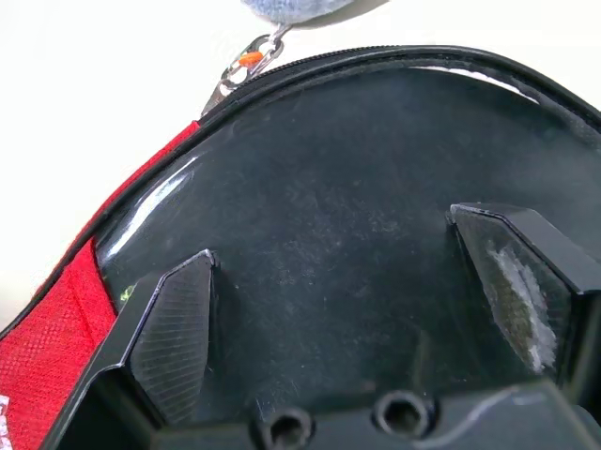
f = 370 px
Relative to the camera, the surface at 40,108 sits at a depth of 152 mm.
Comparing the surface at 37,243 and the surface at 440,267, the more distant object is the surface at 37,243.
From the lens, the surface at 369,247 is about 106 mm away.
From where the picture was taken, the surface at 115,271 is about 109 mm away.
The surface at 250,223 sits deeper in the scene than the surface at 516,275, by 39 mm.
